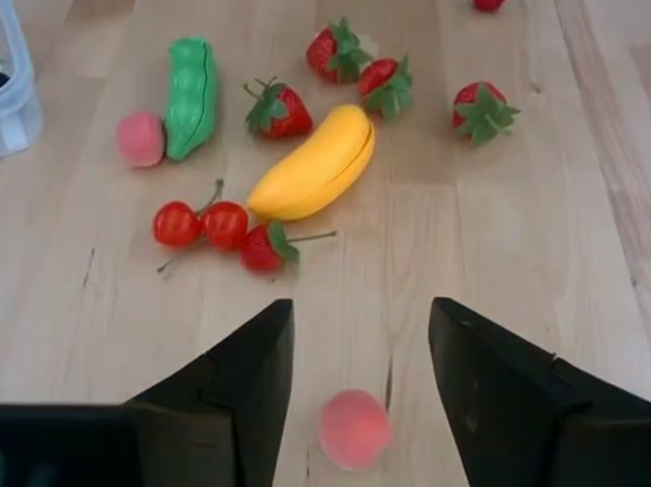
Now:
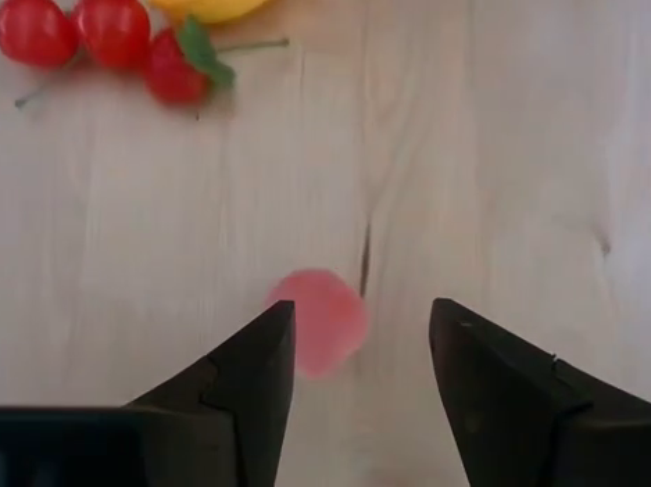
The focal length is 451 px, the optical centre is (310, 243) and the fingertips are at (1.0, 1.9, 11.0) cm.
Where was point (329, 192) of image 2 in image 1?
[363, 334]
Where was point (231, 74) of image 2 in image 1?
[296, 252]
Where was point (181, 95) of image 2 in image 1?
[264, 266]
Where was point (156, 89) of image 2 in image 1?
[248, 262]
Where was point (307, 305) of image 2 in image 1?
[345, 415]
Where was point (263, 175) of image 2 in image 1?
[317, 321]
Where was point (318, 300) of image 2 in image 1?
[357, 412]
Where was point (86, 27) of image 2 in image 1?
[209, 224]
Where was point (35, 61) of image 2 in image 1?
[173, 244]
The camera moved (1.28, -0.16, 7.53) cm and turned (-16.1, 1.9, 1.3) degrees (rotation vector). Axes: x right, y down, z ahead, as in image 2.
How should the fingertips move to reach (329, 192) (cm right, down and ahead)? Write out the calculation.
Same point in image 1: (363, 334)
Lens distortion: small
Corrected for the turn = (363, 334) rotated by (16.1, -1.9, -1.3) degrees = (348, 205)
Disparity in x = 348 - 329 = 19 px
Pixels from centre = 348 - 310 = 38 px
Depth = (focal length * move right - pixels from centre * move ahead) / disparity = (451 * 1.28 - 38 * 7.53) / 19 = (577.28 - 286.14) / 19 = 291.14 / 19 = 15.3 cm
Right of the camera = (x - centre x) * depth / focal length = (329 - 310) * 15.3 / 451 = 0.6 cm
Down from the camera = (y - centre y) * depth / focal length = (192 - 243) * 15.3 / 451 = -1.7 cm
Offset = (right, down, depth) - fingertips = (0.6, -1.7, 15.3) - (1.0, 1.9, 11.0) = (-0.4, -3.6, 4.3) cm
Is that point where the fingertips would close? no
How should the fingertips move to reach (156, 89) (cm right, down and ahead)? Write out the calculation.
Same point in image 1: (248, 262)
Lens distortion: small
Corrected for the turn = (248, 262) rotated by (16.1, -1.9, -1.3) degrees = (230, 135)
Disparity in x = 230 - 156 = 74 px
Pixels from centre = 230 - 310 = -80 px
Depth = (focal length * move right - pixels from centre * move ahead) / disparity = (451 * 1.28 - (-80) * 7.53) / 74 = (577.28 - (-602.4)) / 74 = 1179.68 / 74 = 15.9 cm
Right of the camera = (x - centre x) * depth / focal length = (156 - 310) * 15.9 / 451 = -5.4 cm
Down from the camera = (y - centre y) * depth / focal length = (89 - 243) * 15.9 / 451 = -5.4 cm
Offset = (right, down, depth) - fingertips = (-5.4, -5.4, 15.9) - (1.0, 1.9, 11.0) = (-6.4, -7.3, 4.9) cm
Is that point where the fingertips would close? no
